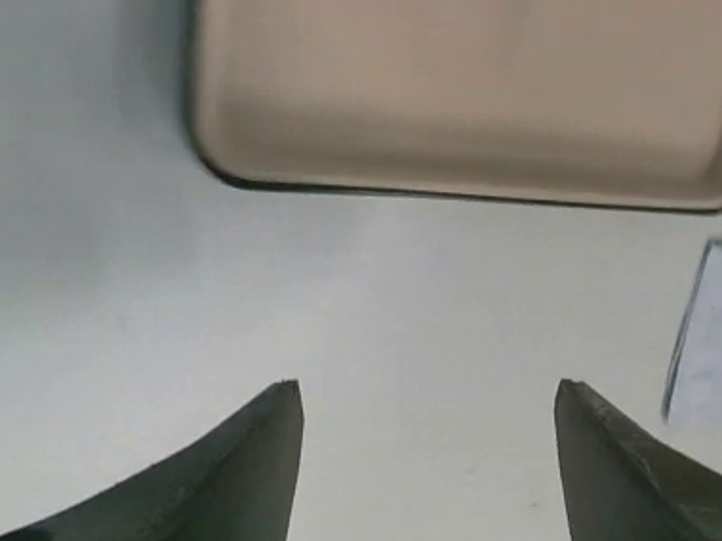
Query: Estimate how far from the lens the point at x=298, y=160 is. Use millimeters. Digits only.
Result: 174
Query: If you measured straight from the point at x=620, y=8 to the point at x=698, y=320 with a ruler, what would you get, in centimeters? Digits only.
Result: 11.3
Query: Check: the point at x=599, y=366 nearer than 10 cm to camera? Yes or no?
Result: no
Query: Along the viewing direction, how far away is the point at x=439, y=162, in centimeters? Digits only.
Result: 18.7
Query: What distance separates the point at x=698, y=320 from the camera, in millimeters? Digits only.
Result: 247
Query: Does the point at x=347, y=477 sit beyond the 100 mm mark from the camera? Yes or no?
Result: yes
